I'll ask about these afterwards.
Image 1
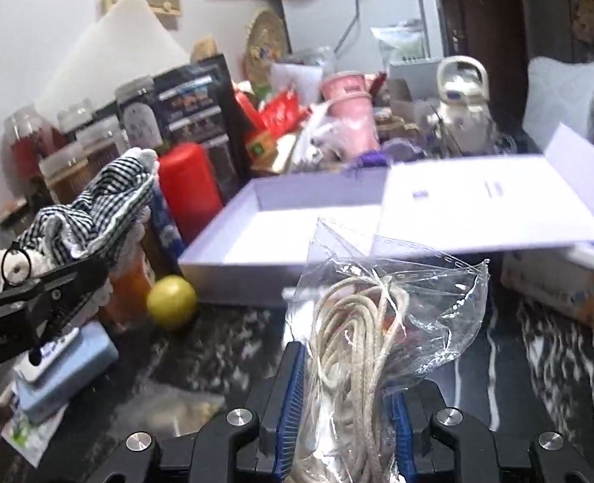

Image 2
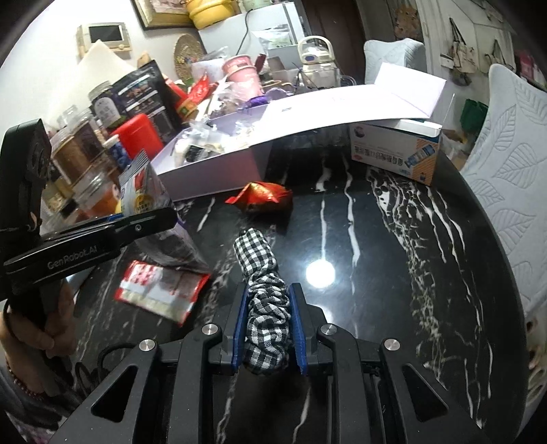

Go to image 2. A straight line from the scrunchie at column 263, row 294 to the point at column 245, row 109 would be 41.8 centimeters long.
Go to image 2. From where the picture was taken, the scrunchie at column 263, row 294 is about 10.4 centimeters away.
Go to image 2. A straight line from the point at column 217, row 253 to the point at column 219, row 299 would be 5.6 centimeters long.
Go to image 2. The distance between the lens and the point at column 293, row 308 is 9.6 centimeters.
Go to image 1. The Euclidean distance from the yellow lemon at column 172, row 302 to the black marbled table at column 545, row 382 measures 36.1 centimeters.
